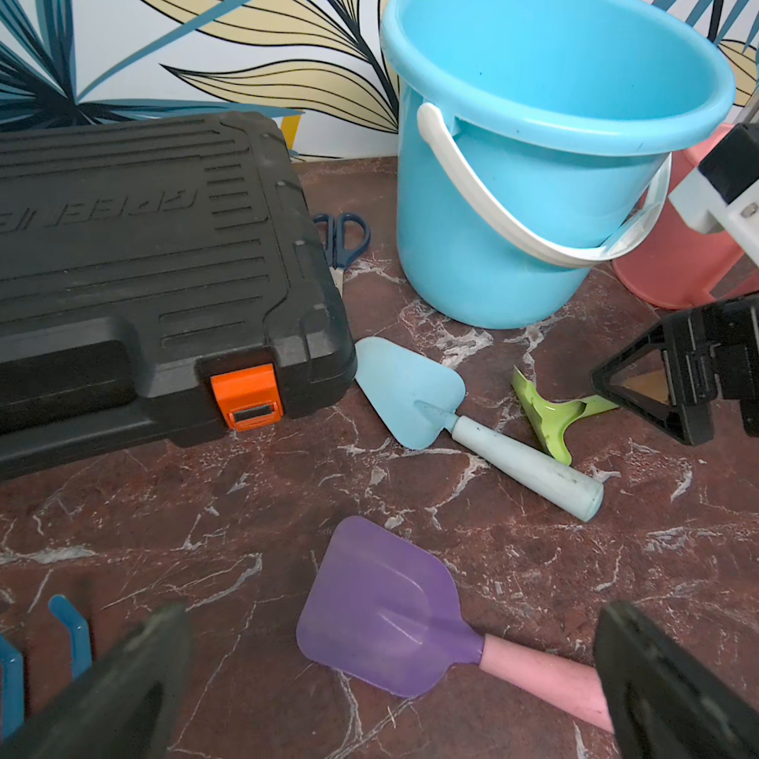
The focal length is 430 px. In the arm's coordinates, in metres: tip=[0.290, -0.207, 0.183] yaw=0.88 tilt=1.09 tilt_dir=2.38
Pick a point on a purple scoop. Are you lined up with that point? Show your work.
Purple scoop: pixel (382, 625)
Going straight down, the gripper lands at: (353, 666)
Offset right in the image ≈ 0.016 m
Offset up in the image ≈ 0.018 m
Image right, in the arm's axes = (cos(yaw), sin(yaw)) = (cos(0.88), sin(0.88)) = (0.637, 0.771)
Image up, in the arm's axes = (-sin(yaw), cos(yaw)) = (-0.771, 0.637)
Move = offset right × image right + offset up × image up = 0.016 × (0.637, 0.771) + 0.018 × (-0.771, 0.637) = (-0.004, 0.024) m
Goal = tip + move = (0.290, -0.207) + (-0.004, 0.024) = (0.286, -0.183) m
Length of the move = √((-0.004)² + 0.024²) = 0.024 m
Lined up (within 0.02 m)? 0.024 ≥ 0.02, so no
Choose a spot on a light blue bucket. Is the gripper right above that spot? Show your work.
Light blue bucket: pixel (555, 96)
Going straight down, the gripper lands at: (353, 666)
Offset right in the image ≈ 0.147 m
Offset up in the image ≈ 0.377 m
Image right, in the arm's axes = (cos(yaw), sin(yaw)) = (cos(0.88), sin(0.88)) = (0.637, 0.771)
Image up, in the arm's axes = (-sin(yaw), cos(yaw)) = (-0.771, 0.637)
Move = offset right × image right + offset up × image up = 0.147 × (0.637, 0.771) + 0.377 × (-0.771, 0.637) = (-0.197, 0.353) m
Goal = tip + move = (0.290, -0.207) + (-0.197, 0.353) = (0.093, 0.146) m
Length of the move = √((-0.197)² + 0.353²) = 0.404 m
Lined up (within 0.02 m)? 0.404 ≥ 0.02, so no
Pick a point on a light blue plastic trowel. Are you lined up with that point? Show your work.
Light blue plastic trowel: pixel (412, 388)
Going straight down, the gripper lands at: (353, 666)
Offset right in the image ≈ 0.038 m
Offset up in the image ≈ 0.171 m
Image right, in the arm's axes = (cos(yaw), sin(yaw)) = (cos(0.88), sin(0.88)) = (0.637, 0.771)
Image up, in the arm's axes = (-sin(yaw), cos(yaw)) = (-0.771, 0.637)
Move = offset right × image right + offset up × image up = 0.038 × (0.637, 0.771) + 0.171 × (-0.771, 0.637) = (-0.108, 0.138) m
Goal = tip + move = (0.290, -0.207) + (-0.108, 0.138) = (0.182, -0.069) m
Length of the move = √((-0.108)² + 0.138²) = 0.175 m
Lined up (within 0.02 m)? 0.175 ≥ 0.02, so no
